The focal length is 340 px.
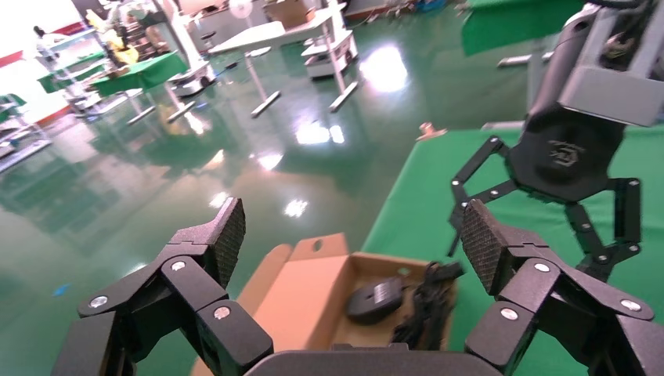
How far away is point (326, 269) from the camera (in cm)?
59.5

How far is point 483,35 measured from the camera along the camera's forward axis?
1.64 metres

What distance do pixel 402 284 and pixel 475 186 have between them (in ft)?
1.03

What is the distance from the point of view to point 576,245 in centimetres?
53.7

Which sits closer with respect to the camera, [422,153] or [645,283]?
[645,283]

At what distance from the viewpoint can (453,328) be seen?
1.599 ft

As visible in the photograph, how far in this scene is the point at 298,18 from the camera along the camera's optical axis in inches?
116.38

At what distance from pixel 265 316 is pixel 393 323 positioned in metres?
0.22

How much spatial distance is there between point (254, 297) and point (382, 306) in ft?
0.86

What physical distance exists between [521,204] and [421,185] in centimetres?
20.4

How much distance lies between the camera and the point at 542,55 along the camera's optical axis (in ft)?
5.53

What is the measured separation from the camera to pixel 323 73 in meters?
4.03

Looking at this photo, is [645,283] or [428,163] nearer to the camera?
[645,283]

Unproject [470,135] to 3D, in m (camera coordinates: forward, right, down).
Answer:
(0.853, 0.347, -0.141)

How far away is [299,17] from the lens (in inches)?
116.09

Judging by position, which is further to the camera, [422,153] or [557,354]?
[422,153]

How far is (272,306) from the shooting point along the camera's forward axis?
23.66 inches

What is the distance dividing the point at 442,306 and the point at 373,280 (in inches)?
5.77

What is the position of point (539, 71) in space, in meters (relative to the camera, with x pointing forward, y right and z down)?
(1.744, 1.065, -0.622)

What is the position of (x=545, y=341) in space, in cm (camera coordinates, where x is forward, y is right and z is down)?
(43.5, 27.4, 19.3)

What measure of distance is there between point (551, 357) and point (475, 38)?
163.4 centimetres
